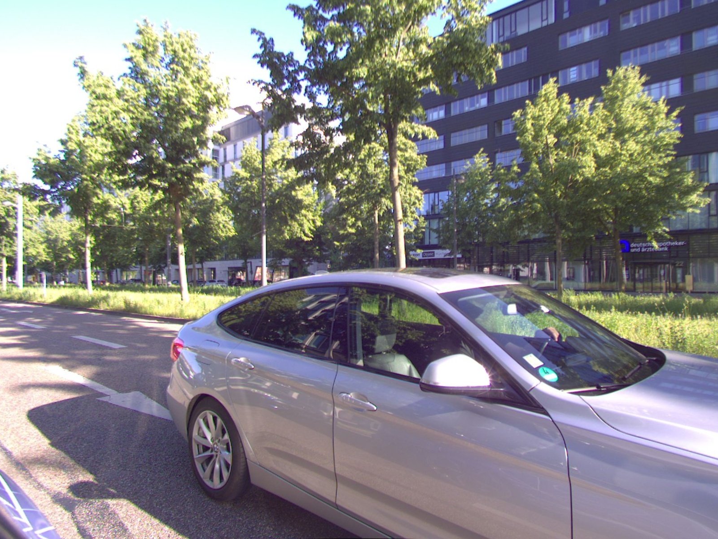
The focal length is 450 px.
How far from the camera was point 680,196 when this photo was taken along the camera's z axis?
27.4 meters

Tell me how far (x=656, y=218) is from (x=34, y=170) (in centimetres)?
3494

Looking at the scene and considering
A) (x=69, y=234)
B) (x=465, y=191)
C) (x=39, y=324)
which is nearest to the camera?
(x=39, y=324)

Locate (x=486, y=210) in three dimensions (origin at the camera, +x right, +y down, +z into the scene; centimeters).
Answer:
(946, -423, 3320)

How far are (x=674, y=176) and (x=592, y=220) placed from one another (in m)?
4.60

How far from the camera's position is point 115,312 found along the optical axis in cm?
1786

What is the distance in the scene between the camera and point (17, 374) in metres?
7.14

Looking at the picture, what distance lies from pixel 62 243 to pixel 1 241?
3143 centimetres

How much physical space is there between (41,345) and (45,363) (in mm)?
2706

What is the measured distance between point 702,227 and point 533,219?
26333 millimetres

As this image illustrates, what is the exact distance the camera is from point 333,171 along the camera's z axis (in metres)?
11.0

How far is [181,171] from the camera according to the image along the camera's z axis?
15538 mm

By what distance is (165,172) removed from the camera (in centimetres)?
1554

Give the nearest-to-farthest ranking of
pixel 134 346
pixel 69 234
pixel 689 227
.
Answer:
pixel 134 346
pixel 689 227
pixel 69 234

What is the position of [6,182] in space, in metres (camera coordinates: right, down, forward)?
(-28.71, -6.91, 36.69)

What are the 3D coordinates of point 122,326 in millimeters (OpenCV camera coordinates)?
(-7278, 1718, 13857)

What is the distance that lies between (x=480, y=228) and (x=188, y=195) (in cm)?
2213

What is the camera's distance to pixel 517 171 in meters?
18.5

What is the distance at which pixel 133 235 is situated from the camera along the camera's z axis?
45.2m

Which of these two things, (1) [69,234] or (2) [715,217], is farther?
(1) [69,234]

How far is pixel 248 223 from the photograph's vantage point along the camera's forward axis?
3109cm

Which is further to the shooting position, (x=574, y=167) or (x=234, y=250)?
(x=234, y=250)

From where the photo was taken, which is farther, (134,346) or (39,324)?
(39,324)
